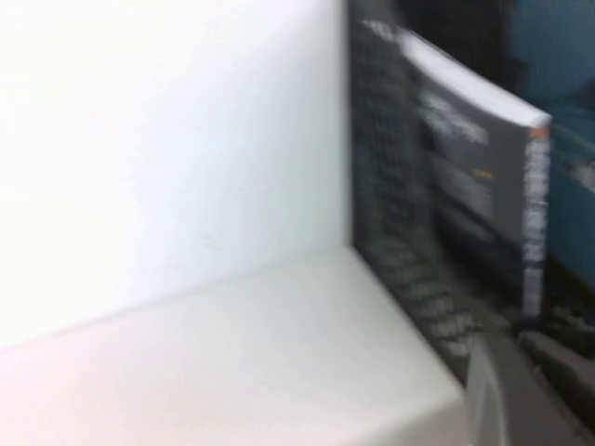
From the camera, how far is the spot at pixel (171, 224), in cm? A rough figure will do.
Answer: 56 centimeters
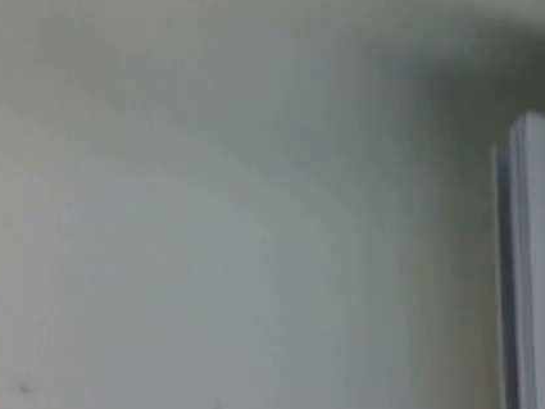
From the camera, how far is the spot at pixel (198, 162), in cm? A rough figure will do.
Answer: 29 centimeters
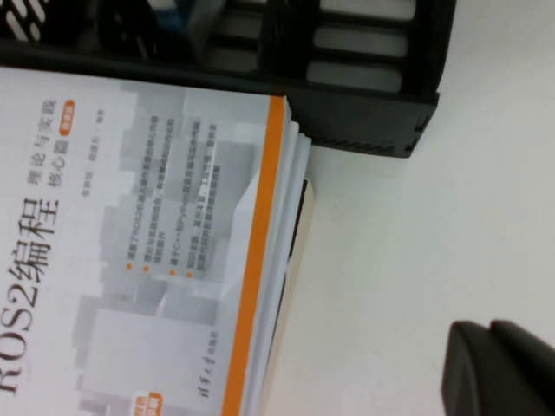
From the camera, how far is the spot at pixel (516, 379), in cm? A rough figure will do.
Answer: 9 centimeters
